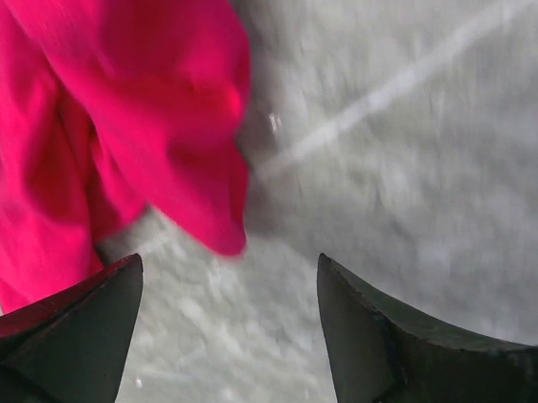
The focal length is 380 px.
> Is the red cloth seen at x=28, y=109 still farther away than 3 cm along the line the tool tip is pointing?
Yes
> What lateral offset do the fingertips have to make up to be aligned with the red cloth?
9.1 cm left
